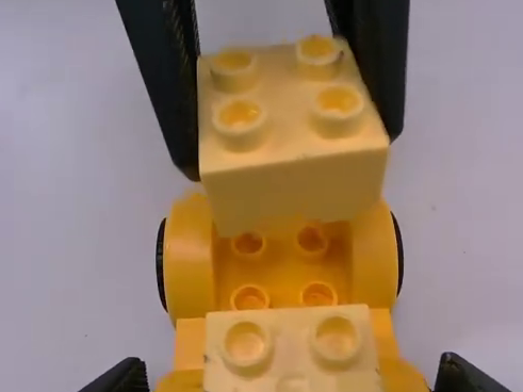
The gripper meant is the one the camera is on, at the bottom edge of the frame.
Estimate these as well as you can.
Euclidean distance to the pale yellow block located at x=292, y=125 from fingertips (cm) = 5.7
